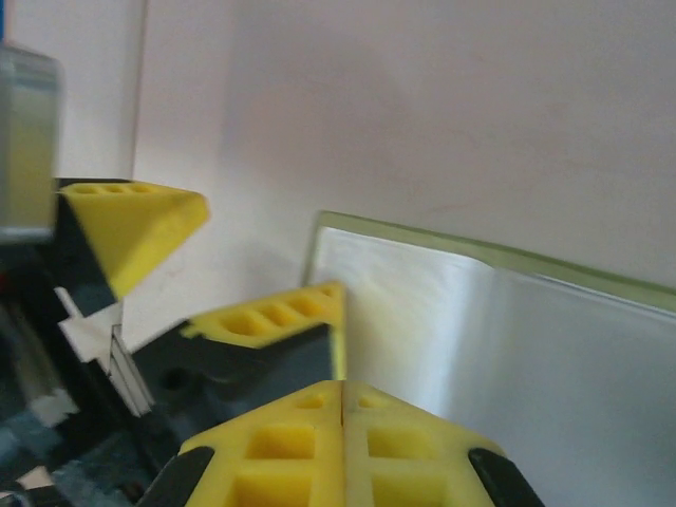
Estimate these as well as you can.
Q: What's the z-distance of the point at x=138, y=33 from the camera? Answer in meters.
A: Approx. 0.500 m.
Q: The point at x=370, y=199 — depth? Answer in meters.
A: Approx. 0.181 m.
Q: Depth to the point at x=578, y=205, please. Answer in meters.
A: Approx. 0.115 m.
